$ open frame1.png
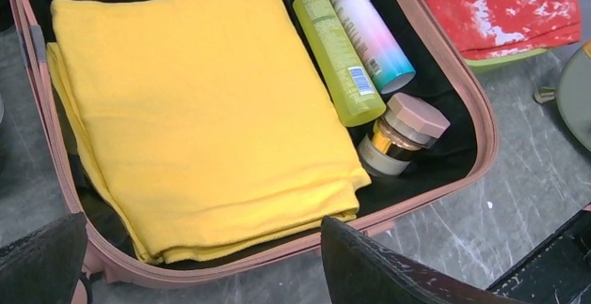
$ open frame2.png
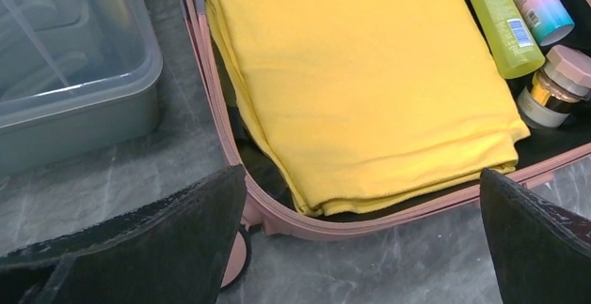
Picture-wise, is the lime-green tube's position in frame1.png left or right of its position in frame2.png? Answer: left
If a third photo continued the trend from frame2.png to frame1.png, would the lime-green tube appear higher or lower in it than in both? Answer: lower
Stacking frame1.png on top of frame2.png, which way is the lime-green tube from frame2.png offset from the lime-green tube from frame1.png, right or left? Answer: right
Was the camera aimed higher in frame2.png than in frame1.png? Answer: no
